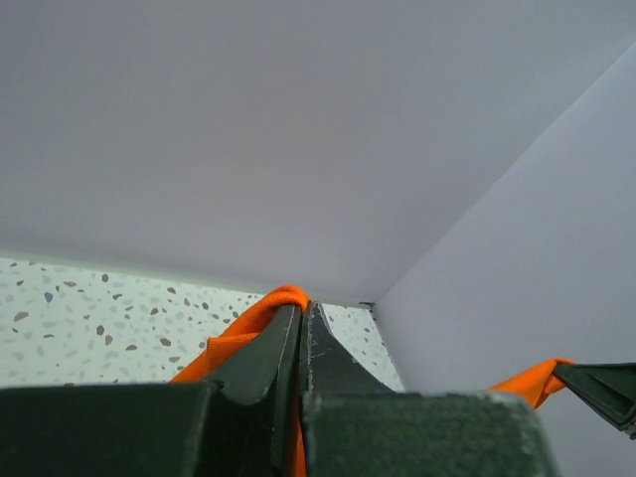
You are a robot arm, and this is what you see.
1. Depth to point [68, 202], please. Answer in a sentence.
The camera's distance to point [68, 202] comes out to 25.6 in.
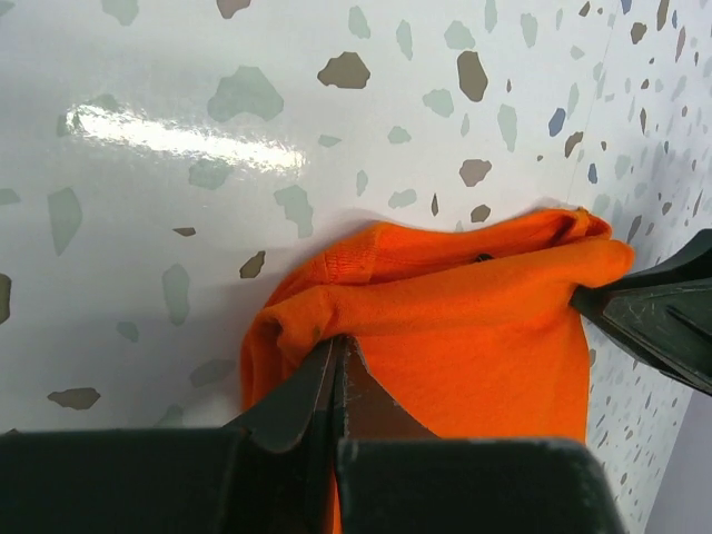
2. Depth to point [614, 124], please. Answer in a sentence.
The camera's distance to point [614, 124] comes out to 10.0 in.
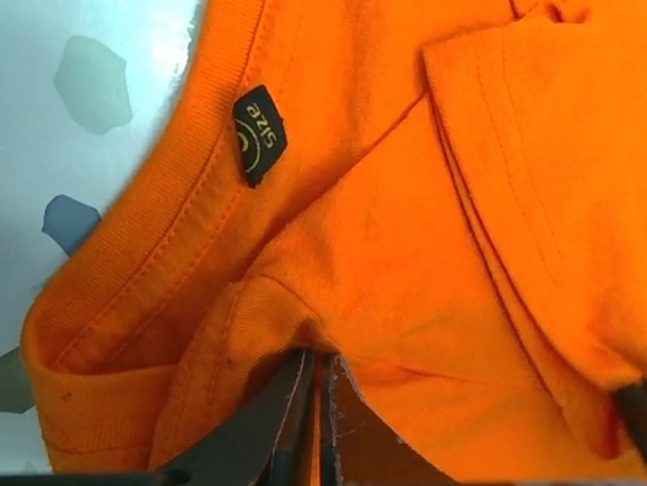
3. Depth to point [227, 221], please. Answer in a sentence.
The camera's distance to point [227, 221] comes out to 5.3 in.
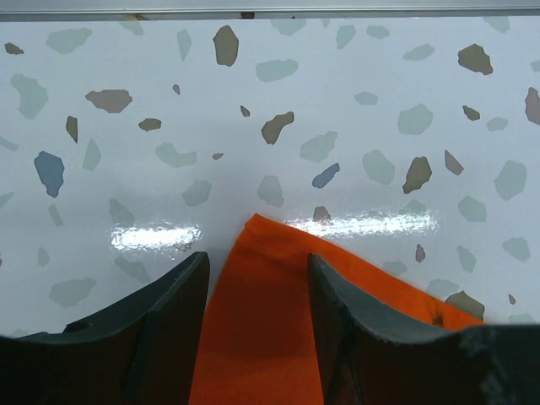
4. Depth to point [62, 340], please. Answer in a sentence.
The camera's distance to point [62, 340] comes out to 1.9 in.
